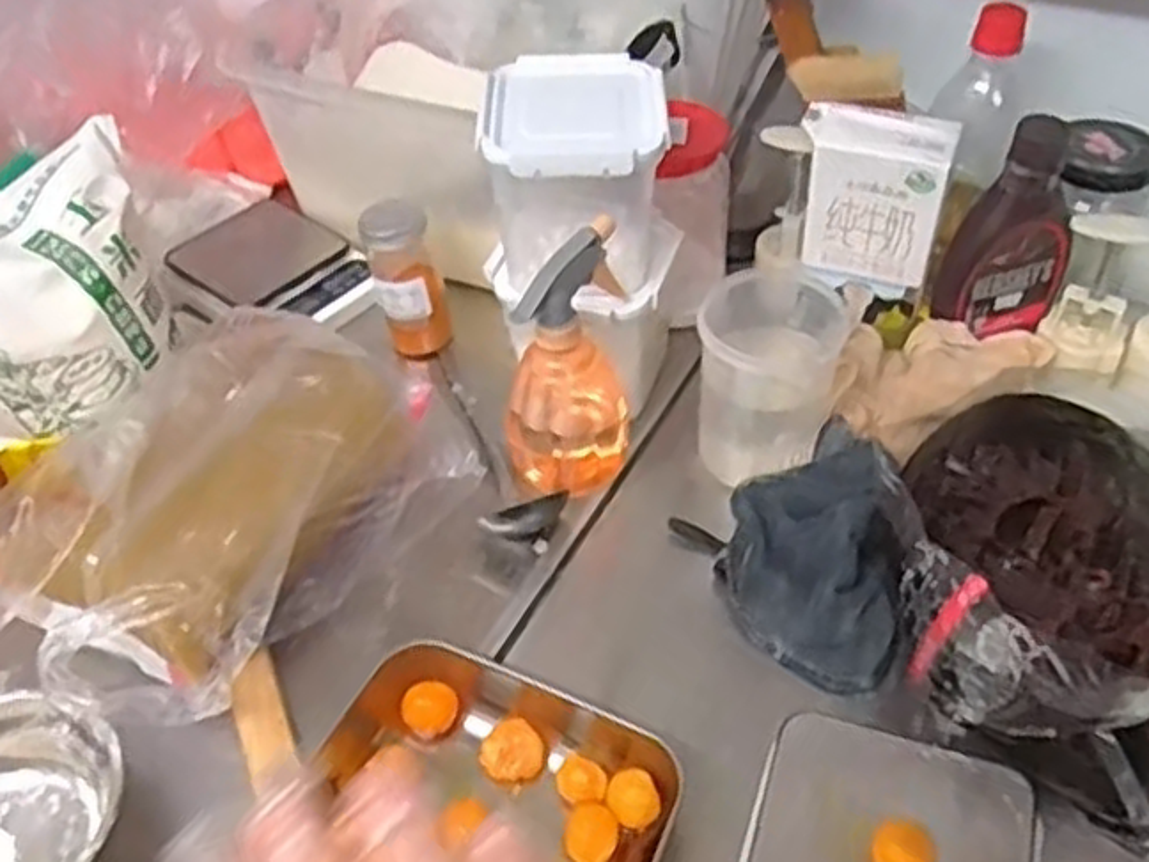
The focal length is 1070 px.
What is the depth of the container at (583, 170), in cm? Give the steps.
Endpoints: (624, 54), (625, 295)
Real span: about 16.2 cm
Apparent span = sqrt((625 - 624)^2 + (295 - 54)^2) = 241 px
Depth = focal length * real span / apparent span = 1070 * 16.2 / 241 = 71.9 cm
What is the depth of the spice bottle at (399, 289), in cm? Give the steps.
Endpoints: (386, 199), (427, 358)
Real span: about 12.9 cm
Apparent span = sqrt((427 - 386)^2 + (358 - 199)^2) = 164 px
Depth = focal length * real span / apparent span = 1070 * 12.9 / 164 = 84.2 cm
